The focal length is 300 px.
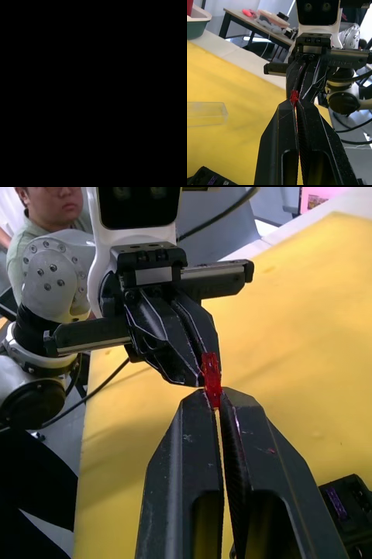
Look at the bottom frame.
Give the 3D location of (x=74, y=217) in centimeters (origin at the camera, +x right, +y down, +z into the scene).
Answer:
(-33.7, -47.0, 89.7)

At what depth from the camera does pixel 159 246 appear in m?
0.16

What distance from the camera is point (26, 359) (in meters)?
0.29

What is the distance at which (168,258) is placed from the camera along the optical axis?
153 millimetres

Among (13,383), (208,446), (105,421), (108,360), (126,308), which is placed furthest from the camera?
(108,360)

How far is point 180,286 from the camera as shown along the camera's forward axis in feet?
0.53

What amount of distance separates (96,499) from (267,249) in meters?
0.51

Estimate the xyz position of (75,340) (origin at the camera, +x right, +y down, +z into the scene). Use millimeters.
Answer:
(-57, -17, 156)

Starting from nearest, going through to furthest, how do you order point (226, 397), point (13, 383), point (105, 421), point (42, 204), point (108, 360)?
point (226, 397), point (13, 383), point (105, 421), point (108, 360), point (42, 204)

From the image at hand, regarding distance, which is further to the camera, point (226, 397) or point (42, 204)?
point (42, 204)

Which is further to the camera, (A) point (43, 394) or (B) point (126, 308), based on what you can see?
(A) point (43, 394)

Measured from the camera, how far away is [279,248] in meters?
0.55

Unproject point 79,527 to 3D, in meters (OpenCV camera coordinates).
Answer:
(-0.106, 0.155, 0.301)

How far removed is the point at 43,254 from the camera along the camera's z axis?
0.735 ft

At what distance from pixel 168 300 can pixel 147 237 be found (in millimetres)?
45

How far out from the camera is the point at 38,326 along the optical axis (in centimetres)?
26.5

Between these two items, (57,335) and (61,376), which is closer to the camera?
(57,335)

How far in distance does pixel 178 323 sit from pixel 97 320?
61 millimetres

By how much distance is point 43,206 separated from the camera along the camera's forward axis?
2.853 feet

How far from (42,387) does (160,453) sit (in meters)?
0.27

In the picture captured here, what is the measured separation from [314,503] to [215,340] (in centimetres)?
6.5

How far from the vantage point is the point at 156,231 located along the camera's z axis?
0.17 meters

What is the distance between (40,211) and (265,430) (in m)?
1.05
